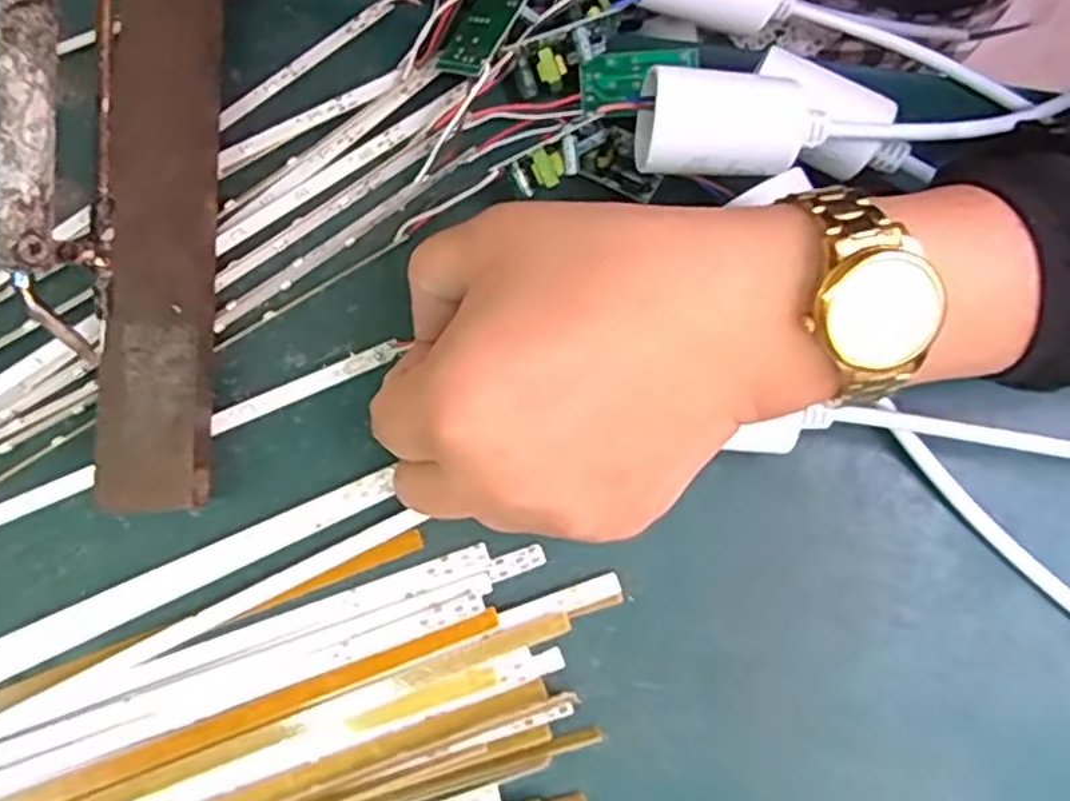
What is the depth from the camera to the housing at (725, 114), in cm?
24.0
